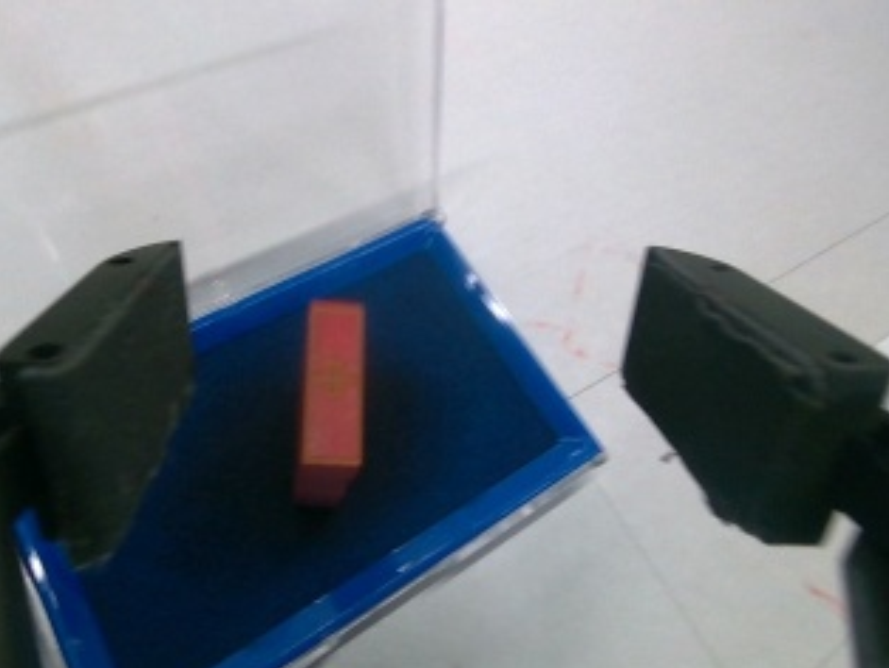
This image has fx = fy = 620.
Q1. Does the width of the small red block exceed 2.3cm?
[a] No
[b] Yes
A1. [a] No

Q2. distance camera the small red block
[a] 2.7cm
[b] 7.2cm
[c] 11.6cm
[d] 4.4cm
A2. [c] 11.6cm

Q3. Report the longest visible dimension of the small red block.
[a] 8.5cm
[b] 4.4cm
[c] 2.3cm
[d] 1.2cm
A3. [b] 4.4cm

